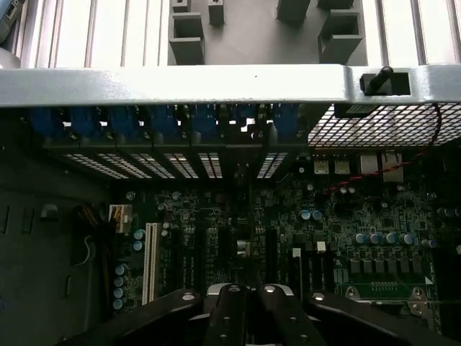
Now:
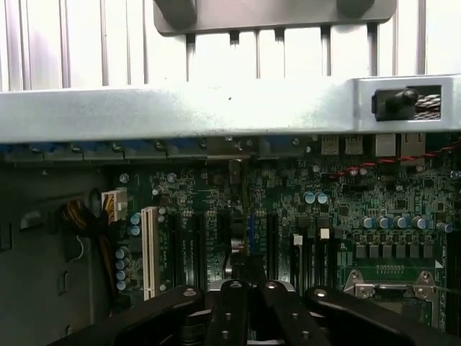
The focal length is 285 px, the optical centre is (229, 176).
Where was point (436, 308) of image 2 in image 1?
[432, 325]
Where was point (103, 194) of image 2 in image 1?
[111, 206]
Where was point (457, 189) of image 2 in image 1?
[435, 209]
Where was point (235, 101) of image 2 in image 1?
[260, 78]
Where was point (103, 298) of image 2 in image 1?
[97, 317]
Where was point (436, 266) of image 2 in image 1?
[427, 282]
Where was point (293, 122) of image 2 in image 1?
[304, 94]
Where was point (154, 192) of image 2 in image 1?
[159, 208]
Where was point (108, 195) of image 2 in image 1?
[116, 207]
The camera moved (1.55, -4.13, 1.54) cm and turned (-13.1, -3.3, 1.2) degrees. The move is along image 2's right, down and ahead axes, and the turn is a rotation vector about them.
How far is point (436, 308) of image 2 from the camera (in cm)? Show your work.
Match in image 1: (432, 325)
Lens distortion: small
With the camera's turn undone = (432, 325) rotated by (13.1, 3.3, -1.2) degrees = (441, 250)
Disparity in y = 250 - 308 = -58 px
Pixels from centre = 250 - 176 = 74 px
Depth = (focal length * move down - pixels from centre * move ahead) / disparity = (285 * (-4.13) - 74 * 1.54) / (-58) = (-1177.05 - 113.96) / (-58) = -1291.01 / (-58) = 22.3 cm
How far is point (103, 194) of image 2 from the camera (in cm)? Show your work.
Match in image 1: (111, 206)
Lens distortion: small
With the camera's turn undone = (111, 206) rotated by (13.1, 3.3, -1.2) degrees = (130, 143)
Disparity in y = 143 - 194 = -51 px
Pixels from centre = 143 - 176 = -33 px
Depth = (focal length * move down - pixels from centre * move ahead) / disparity = (285 * (-4.13) - (-33) * 1.54) / (-51) = (-1177.05 - (-50.82)) / (-51) = -1126.23 / (-51) = 22.1 cm
